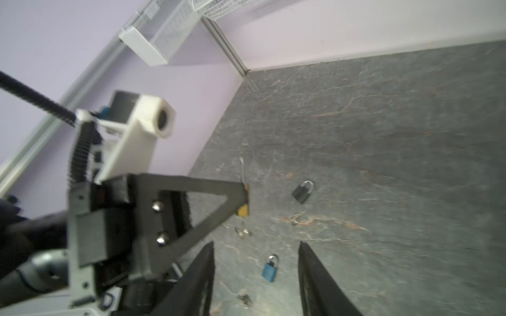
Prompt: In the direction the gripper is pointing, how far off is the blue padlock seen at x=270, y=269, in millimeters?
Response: Approximately 158 millimeters.

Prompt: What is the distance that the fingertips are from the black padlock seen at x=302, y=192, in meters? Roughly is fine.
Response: I estimate 0.32 meters.

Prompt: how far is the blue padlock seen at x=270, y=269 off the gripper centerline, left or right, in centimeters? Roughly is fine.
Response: 3 centimeters to the right, approximately.

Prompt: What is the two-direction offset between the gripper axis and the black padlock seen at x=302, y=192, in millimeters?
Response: Shift 109 millimeters to the right and 167 millimeters down.

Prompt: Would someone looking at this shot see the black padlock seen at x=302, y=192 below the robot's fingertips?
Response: No.

